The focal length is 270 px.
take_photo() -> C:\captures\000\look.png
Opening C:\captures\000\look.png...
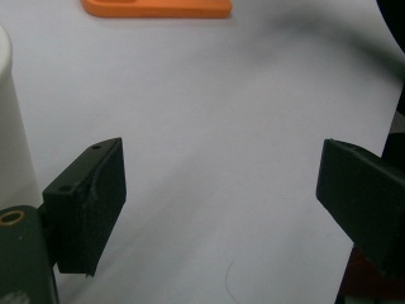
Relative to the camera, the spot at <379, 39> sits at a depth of 15.2 inches.
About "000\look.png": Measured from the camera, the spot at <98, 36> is 8.7 inches away.
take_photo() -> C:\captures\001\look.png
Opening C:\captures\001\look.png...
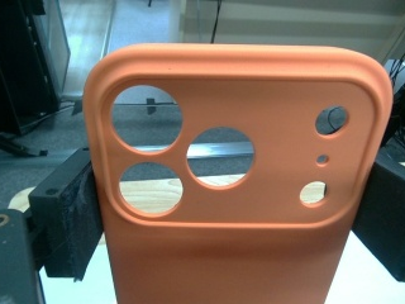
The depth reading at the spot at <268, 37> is 55.0 inches.
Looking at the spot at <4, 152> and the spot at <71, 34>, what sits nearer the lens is the spot at <4, 152>.
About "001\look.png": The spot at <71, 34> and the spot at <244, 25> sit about 54.8 inches from each other.
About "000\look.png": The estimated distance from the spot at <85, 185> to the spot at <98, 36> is 7.6 inches.
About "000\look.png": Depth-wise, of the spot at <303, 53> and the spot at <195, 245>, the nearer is the spot at <195, 245>.
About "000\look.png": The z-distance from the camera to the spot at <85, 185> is 2.7 inches.
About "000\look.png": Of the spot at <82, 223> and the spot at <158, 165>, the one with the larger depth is the spot at <158, 165>.
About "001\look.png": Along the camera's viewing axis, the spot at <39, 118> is 51.7 inches out.
